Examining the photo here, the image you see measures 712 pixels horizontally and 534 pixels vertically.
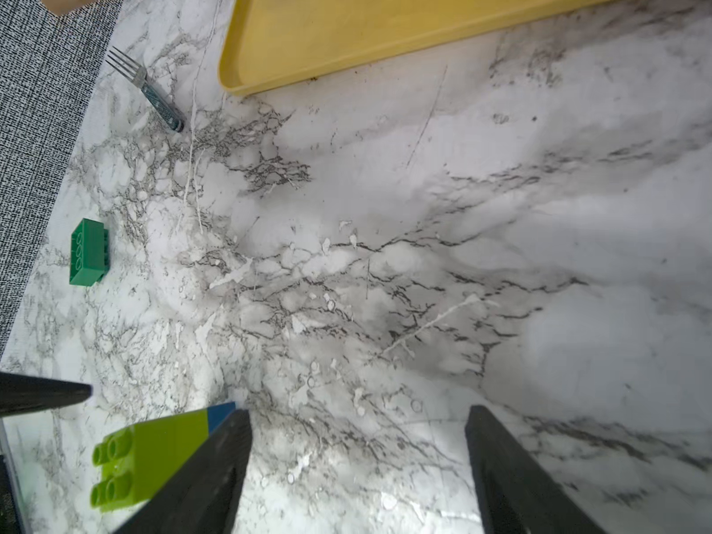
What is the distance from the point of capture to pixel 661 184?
4.12 inches

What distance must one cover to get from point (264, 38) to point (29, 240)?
0.598 m

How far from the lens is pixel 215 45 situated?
0.995ft

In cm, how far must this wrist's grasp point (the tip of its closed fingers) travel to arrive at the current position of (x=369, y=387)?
5.4

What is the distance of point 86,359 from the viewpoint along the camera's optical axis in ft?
1.066

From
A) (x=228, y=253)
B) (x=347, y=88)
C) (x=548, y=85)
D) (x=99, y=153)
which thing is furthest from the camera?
(x=99, y=153)

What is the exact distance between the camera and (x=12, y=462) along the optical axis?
1.258 feet

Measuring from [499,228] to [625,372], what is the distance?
6.4 centimetres

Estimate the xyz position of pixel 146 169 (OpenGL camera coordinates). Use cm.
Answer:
(-23.7, 10.3, -33.6)

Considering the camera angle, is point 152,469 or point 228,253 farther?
point 228,253

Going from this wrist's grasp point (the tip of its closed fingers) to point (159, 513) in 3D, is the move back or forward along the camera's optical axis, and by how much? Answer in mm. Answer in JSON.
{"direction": "back", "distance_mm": 36}

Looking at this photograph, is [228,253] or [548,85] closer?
[548,85]

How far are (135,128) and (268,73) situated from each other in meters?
0.252

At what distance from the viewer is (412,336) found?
0.143 m

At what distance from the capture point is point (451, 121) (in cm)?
15.0

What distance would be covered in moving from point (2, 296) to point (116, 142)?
1.253 feet

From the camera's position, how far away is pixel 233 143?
0.252 m

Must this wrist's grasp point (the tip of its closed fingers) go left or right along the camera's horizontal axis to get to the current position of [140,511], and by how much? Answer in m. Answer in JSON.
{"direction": "left", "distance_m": 0.044}

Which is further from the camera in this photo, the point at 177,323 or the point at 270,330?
the point at 177,323

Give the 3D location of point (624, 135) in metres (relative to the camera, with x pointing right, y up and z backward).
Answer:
(0.102, 0.046, -0.112)

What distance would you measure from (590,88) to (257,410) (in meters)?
0.227

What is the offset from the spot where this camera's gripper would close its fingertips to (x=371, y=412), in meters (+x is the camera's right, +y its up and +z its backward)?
(0.007, -0.018, -0.051)

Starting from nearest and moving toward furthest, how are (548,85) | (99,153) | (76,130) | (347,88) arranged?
(548,85), (347,88), (99,153), (76,130)

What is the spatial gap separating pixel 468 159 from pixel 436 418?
111 millimetres

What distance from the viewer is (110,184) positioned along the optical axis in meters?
0.383

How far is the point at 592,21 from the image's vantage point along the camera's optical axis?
0.124 m

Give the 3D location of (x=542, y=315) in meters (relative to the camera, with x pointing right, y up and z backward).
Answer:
(0.073, -0.018, -0.117)
